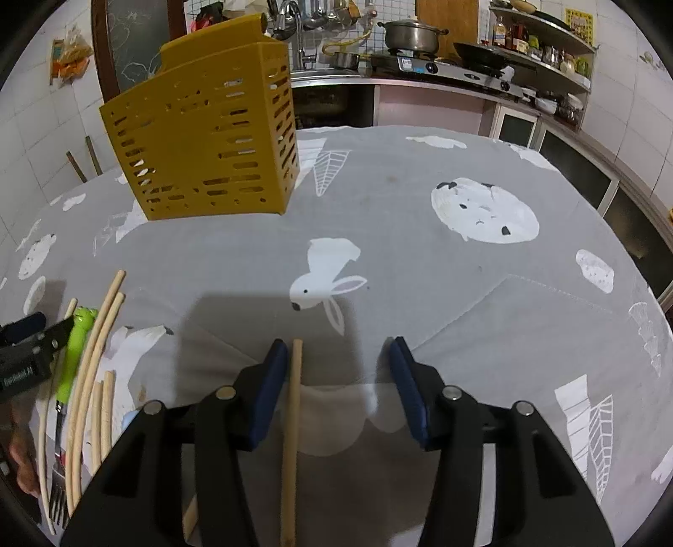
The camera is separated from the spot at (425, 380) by 0.08 meters.
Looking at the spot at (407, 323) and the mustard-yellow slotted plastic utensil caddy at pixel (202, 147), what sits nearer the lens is the spot at (407, 323).
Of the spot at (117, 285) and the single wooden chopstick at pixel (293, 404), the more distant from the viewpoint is the spot at (117, 285).
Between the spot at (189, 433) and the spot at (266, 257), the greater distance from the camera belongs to the spot at (266, 257).
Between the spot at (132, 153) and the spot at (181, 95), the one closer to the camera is the spot at (181, 95).
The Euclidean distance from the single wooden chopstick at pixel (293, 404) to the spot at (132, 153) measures 0.22 meters.
